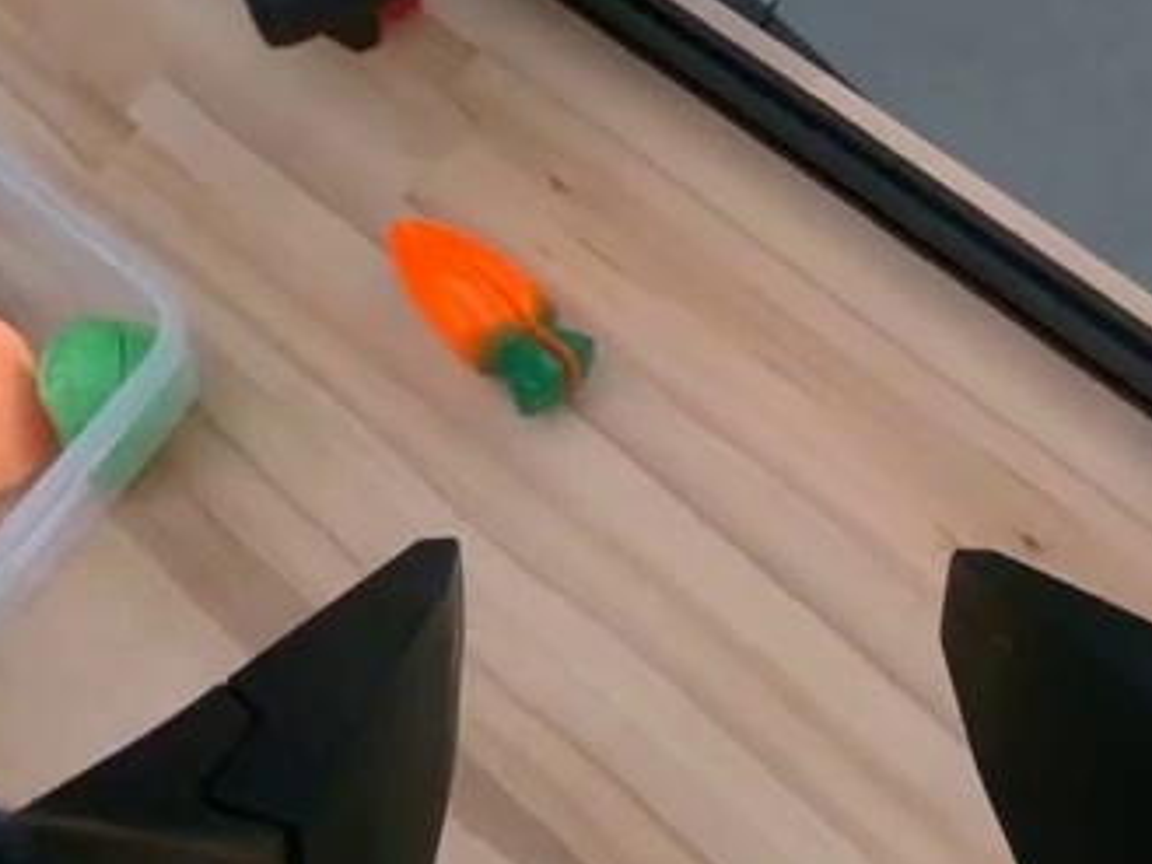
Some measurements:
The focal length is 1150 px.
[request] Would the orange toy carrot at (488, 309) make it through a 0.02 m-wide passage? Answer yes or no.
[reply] No
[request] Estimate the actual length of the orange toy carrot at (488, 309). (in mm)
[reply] ~93 mm
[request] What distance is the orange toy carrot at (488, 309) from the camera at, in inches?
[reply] ~16.0 in
